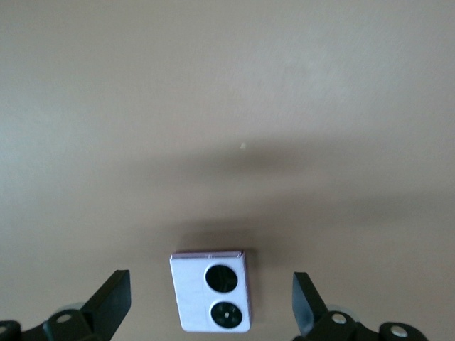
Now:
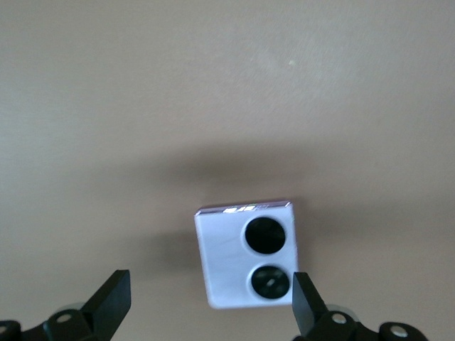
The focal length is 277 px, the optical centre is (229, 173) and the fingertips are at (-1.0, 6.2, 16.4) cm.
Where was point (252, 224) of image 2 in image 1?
[212, 269]
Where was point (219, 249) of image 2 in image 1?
[187, 286]
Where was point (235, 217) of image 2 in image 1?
[199, 262]
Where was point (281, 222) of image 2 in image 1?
[234, 269]
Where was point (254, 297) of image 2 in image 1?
[215, 325]
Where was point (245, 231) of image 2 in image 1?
[206, 274]
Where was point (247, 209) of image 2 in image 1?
[208, 257]
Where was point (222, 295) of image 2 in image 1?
[190, 322]
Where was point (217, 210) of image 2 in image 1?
[186, 256]
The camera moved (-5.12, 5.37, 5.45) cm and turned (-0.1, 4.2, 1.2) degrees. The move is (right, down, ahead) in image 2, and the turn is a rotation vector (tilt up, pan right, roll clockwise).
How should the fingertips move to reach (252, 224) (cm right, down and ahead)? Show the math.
Match in image 1: (212, 269)
Lens distortion: small
With the camera's turn undone = (212, 269) rotated by (0.1, -4.2, -1.2) degrees = (194, 270)
Parallax in x = 194 − 252 = -58 px
Pixels from centre = 194 − 229 = -35 px
Depth = (focal length × move right − pixels from centre × move ahead) / parallax = (277 × (-5.12) − (-35) × 5.45) / (-58) = (-1418.24 − (-190.75)) / (-58) = -1227.49 / (-58) = 21.2 cm
Right of the camera = (x − centre x) × depth / focal length = (252 − 229) × 21.2 / 277 = 1.8 cm
Down from the camera = (y − centre y) × depth / focal length = (224 − 173) × 21.2 / 277 = 3.9 cm
Offset = (right, down, depth) − fingertips = (1.8, 3.9, 21.2) − (-1.0, 6.2, 16.4) = (2.8, -2.3, 4.8) cm
Between the fingers? no
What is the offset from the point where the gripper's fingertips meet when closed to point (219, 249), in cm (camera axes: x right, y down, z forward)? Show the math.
Match in image 1: (187, 286)
Lens distortion: small
With the camera's turn undone = (187, 286) rotated by (0.1, -4.2, -1.2) degrees = (168, 288)
Parallax in x = 168 − 219 = -51 px
Pixels from centre = 168 − 229 = -61 px
Depth = (focal length × move right − pixels from centre × move ahead) / parallax = (277 × (-5.12) − (-61) × 5.45) / (-51) = (-1418.24 − (-332.45)) / (-51) = -1085.79 / (-51) = 21.3 cm
Right of the camera = (x − centre x) × depth / focal length = (219 − 229) × 21.3 / 277 = -0.8 cm
Down from the camera = (y − centre y) × depth / focal length = (249 − 173) × 21.3 / 277 = 5.8 cm
Offset = (right, down, depth) − fingertips = (-0.8, 5.8, 21.3) − (-1.0, 6.2, 16.4) = (0.2, -0.4, 4.9) cm
Between the fingers? no
